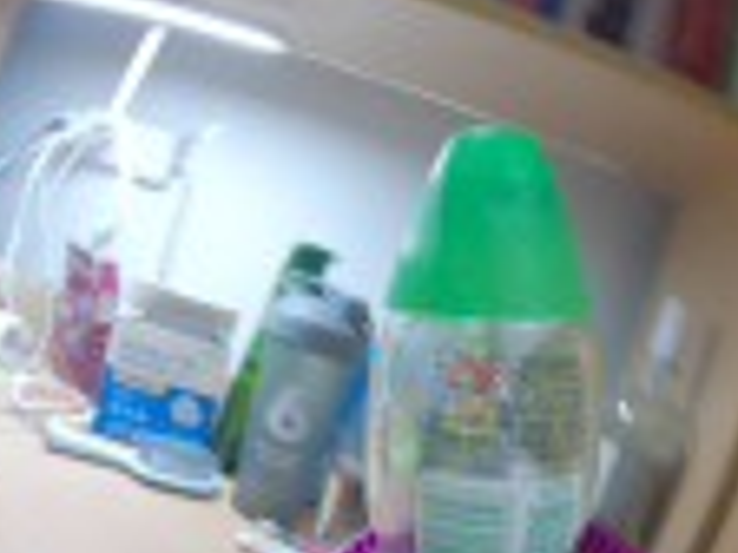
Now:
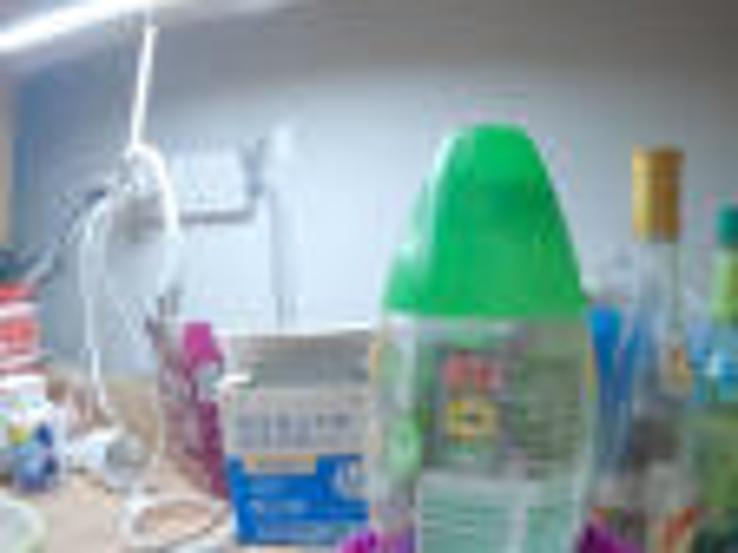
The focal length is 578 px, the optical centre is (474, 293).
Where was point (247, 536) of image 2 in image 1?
[99, 426]
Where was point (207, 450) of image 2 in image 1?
[84, 356]
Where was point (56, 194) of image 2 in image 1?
[20, 107]
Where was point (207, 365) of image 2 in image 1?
[107, 293]
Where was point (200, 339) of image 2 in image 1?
[109, 272]
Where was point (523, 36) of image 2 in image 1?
[417, 131]
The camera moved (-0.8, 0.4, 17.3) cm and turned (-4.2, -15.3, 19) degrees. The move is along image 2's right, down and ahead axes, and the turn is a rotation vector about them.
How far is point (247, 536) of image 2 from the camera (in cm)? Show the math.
In image 1: (99, 426)
Lens distortion: too large to triangulate
Depth ≈ 37.4 cm
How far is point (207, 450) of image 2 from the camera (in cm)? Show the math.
In image 1: (84, 356)
Lens distortion: too large to triangulate
Depth ≈ 42.9 cm
